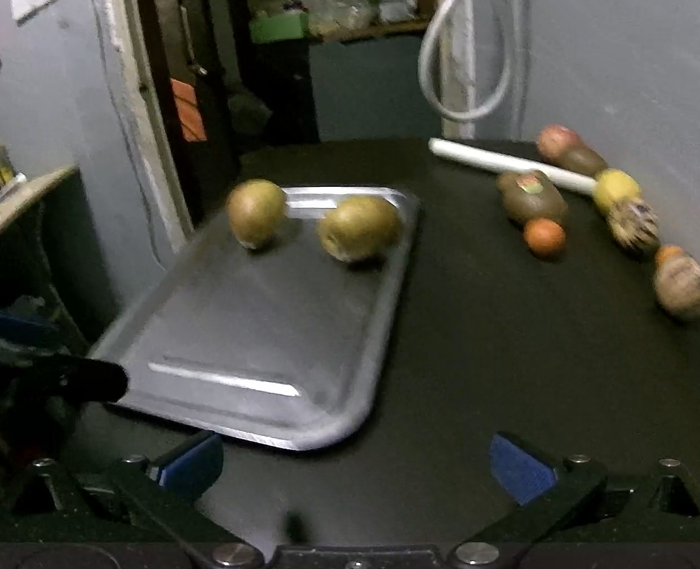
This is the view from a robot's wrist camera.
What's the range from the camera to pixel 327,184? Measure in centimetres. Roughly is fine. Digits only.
50
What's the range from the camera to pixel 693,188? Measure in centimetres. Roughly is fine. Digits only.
27
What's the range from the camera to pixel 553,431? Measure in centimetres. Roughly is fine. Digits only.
20
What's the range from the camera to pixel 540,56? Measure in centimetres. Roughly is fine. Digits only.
61
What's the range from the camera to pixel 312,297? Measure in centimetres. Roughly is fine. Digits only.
32
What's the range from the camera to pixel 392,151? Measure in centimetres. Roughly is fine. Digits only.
57
